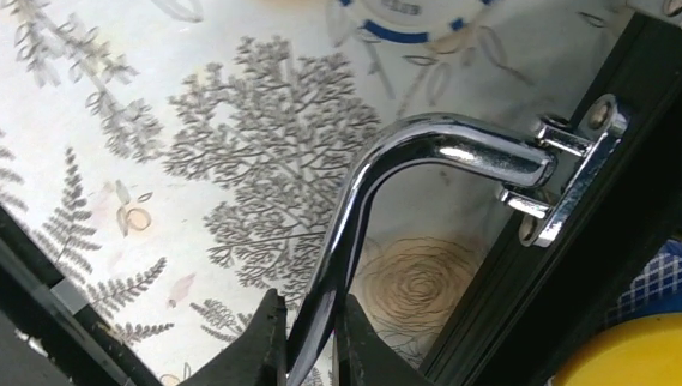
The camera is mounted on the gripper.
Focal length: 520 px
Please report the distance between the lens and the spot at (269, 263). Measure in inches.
6.4in
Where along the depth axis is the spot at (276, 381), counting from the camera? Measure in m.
0.085m
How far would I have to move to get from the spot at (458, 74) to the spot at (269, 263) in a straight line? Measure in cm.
7.8cm
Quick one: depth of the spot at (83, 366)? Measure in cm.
19.3cm
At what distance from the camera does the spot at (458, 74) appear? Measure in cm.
13.1cm
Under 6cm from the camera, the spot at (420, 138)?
No
